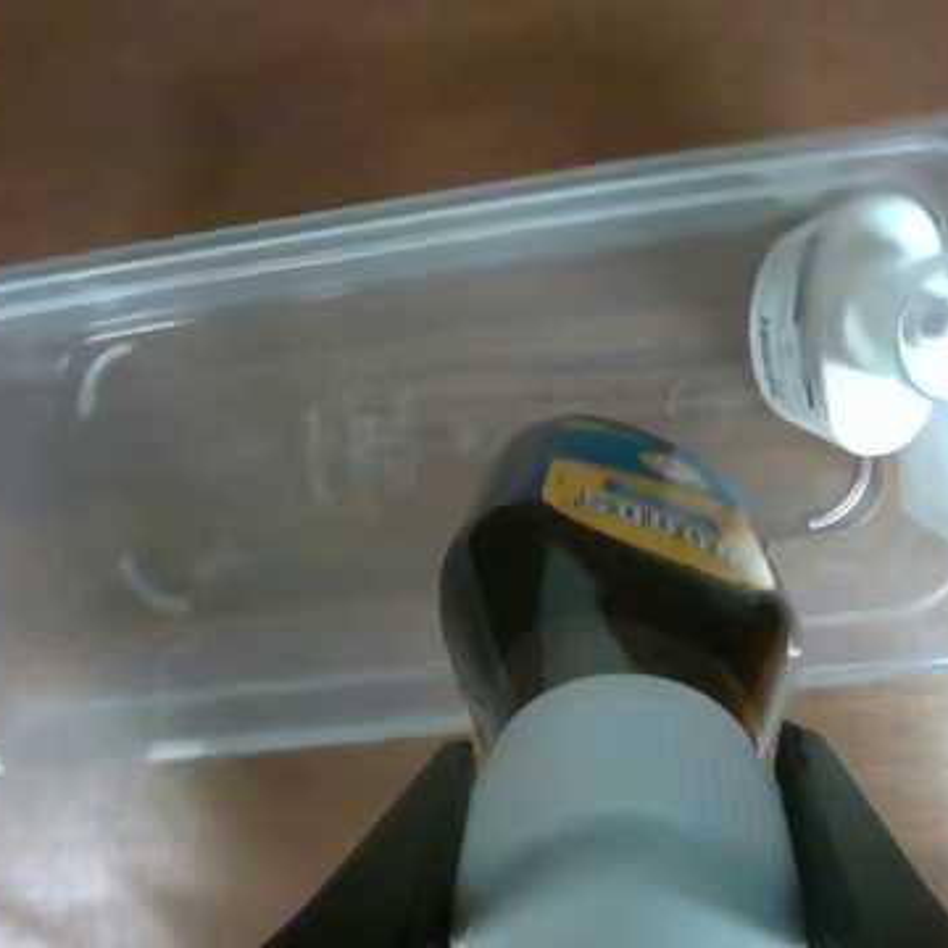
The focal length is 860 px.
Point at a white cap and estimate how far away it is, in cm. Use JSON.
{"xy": [628, 851], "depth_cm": 7.0}
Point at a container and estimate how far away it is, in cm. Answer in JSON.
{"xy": [135, 448], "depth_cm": 32.3}
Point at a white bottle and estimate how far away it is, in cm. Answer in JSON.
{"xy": [901, 325], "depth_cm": 16.6}
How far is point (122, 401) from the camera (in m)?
0.320
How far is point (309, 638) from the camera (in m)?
0.332
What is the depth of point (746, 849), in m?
0.073
